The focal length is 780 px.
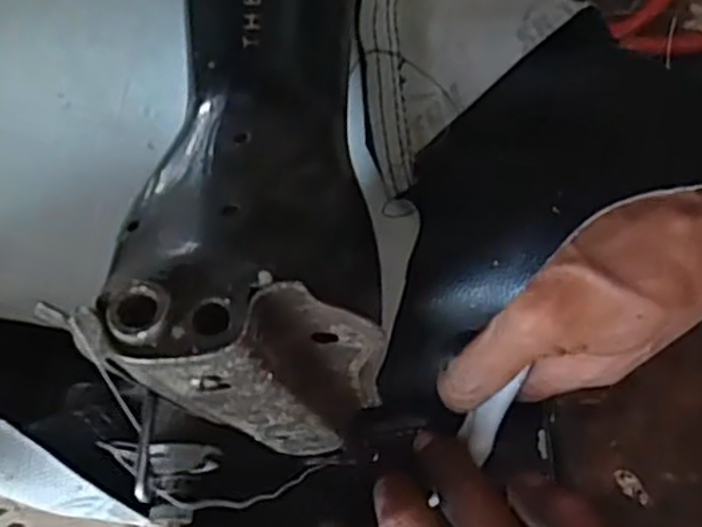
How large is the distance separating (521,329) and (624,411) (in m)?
0.103

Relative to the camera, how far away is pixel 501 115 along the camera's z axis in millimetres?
310

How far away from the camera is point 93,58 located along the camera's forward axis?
0.316 m

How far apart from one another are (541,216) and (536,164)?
0.088 ft

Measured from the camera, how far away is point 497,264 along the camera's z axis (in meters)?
0.269

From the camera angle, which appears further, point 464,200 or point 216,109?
point 464,200

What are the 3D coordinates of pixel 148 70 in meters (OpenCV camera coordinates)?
(-0.074, -0.072, 0.312)

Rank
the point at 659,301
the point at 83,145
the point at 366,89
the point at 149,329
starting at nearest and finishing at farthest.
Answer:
the point at 149,329 < the point at 659,301 < the point at 366,89 < the point at 83,145

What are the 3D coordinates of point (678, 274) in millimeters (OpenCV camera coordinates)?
(114, 4, 260)

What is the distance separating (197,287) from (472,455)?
17.5 cm

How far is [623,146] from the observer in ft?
0.882

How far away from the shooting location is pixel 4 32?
32.2 centimetres

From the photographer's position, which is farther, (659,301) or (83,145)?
(83,145)

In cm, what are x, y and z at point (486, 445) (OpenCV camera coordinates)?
(5.6, 7.5, 31.5)

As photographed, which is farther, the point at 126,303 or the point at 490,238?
the point at 490,238

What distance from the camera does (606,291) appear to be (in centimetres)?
26.2

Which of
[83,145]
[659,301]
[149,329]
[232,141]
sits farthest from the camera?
[83,145]

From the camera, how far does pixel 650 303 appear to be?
261mm

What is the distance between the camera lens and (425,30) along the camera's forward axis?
0.321 meters

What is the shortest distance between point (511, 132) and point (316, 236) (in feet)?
0.425

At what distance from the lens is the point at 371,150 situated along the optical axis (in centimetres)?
30.5

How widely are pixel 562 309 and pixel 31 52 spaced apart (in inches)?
8.66

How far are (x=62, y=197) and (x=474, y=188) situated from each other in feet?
0.539
